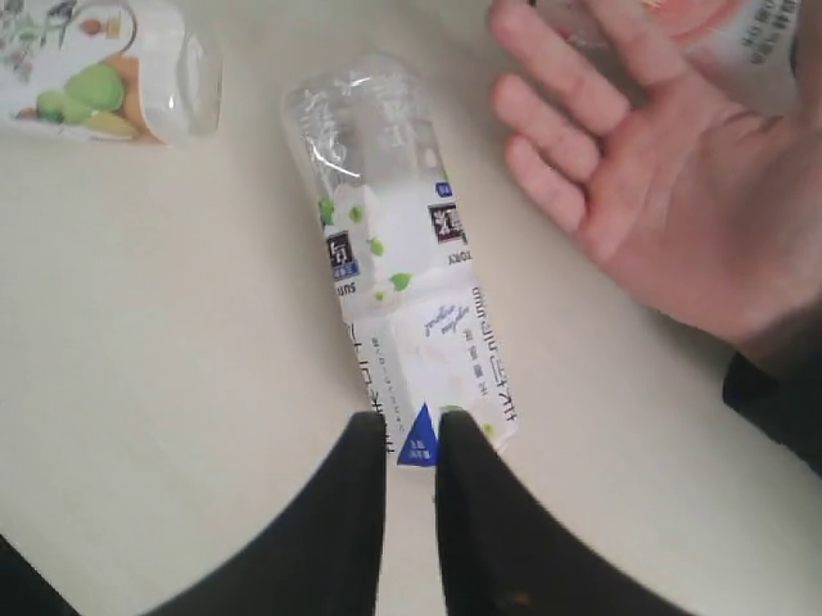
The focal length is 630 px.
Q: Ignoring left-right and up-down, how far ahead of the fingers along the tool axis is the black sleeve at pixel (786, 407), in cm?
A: Approximately 9.1 cm.
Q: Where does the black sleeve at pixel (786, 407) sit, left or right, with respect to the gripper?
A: Right.
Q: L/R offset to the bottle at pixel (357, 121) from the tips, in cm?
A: Left 1.8 cm.
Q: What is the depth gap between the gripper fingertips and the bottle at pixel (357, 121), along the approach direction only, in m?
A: Approximately 0.159 m.
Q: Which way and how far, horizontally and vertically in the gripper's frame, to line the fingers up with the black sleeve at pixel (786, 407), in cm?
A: Right 13.3 cm; down 4.5 cm.
